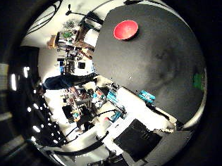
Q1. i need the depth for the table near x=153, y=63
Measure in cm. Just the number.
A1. 23.0

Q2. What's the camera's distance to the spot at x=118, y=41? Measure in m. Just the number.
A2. 0.336

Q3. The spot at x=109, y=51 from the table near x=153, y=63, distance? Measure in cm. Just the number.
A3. 31.7

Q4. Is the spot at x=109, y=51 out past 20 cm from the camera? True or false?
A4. true

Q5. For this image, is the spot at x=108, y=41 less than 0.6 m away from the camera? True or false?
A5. true

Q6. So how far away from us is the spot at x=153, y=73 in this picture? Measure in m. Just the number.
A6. 0.236

